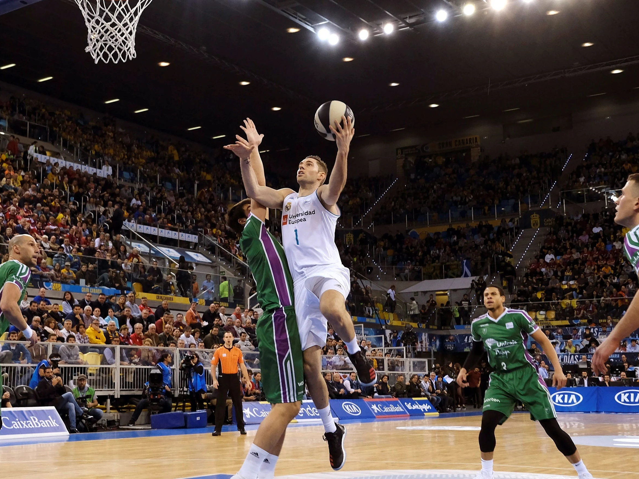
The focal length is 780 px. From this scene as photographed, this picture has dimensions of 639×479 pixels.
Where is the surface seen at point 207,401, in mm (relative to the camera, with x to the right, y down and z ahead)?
(-2503, 3635, 17377)

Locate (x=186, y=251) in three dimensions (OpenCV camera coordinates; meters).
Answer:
(-4.82, 0.45, 28.09)

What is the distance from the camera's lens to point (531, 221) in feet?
119

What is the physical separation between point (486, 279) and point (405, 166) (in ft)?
34.8

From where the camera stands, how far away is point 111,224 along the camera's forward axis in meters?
25.5

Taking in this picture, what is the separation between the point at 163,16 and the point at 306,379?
68.4 ft

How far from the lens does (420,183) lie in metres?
40.6

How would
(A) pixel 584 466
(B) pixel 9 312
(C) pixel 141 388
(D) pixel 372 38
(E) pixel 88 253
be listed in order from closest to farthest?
1. (B) pixel 9 312
2. (A) pixel 584 466
3. (C) pixel 141 388
4. (E) pixel 88 253
5. (D) pixel 372 38

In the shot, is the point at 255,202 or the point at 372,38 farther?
the point at 372,38

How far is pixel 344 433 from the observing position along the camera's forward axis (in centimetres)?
595

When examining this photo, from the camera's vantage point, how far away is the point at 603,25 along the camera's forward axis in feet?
87.9

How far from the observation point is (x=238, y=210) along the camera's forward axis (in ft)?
21.6

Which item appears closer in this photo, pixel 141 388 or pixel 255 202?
pixel 255 202

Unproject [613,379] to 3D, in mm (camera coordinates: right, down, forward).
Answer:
(9386, 4488, 25196)

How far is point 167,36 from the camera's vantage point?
2578cm

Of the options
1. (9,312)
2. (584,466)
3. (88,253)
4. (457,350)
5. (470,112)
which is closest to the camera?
(9,312)

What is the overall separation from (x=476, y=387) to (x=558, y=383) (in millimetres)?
21768

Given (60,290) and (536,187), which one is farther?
(536,187)

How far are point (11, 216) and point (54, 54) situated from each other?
27.9 ft

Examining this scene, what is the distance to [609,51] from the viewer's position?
97.0 feet

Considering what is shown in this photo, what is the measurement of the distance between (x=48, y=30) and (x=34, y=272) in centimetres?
978

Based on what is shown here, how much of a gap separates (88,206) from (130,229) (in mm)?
1612

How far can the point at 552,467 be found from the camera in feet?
29.5
